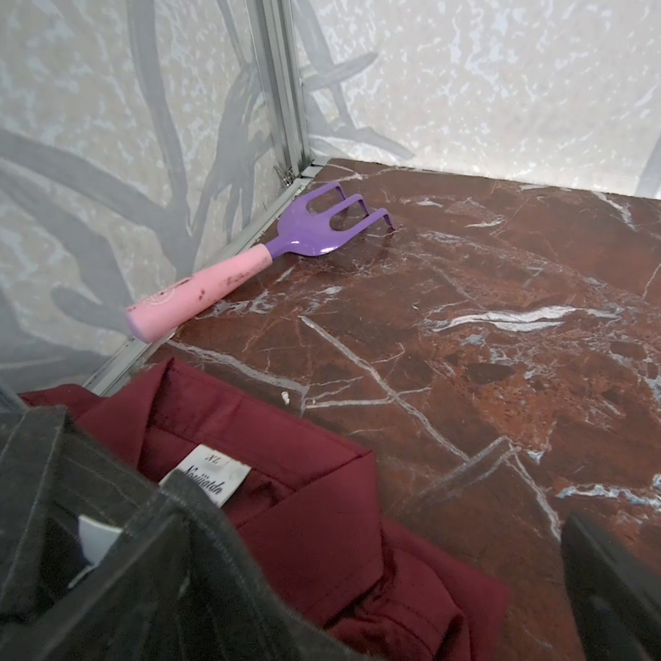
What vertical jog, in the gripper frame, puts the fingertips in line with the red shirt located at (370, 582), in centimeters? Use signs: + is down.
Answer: 5.6
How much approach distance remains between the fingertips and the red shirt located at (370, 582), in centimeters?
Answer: 2.4
